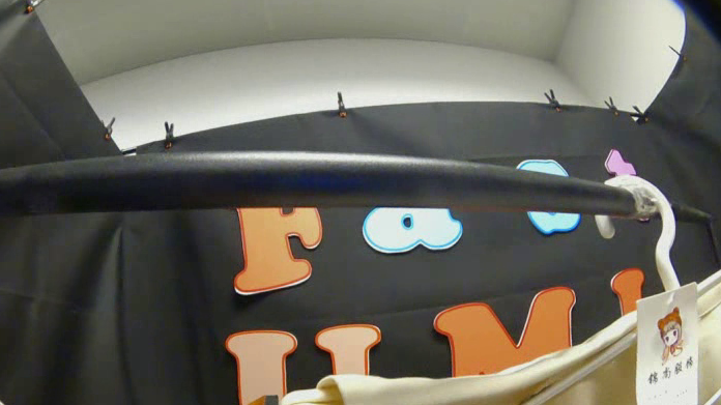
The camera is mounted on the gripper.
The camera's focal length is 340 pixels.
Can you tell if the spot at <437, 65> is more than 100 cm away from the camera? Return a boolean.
True
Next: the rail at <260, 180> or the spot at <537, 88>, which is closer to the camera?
The rail at <260, 180>
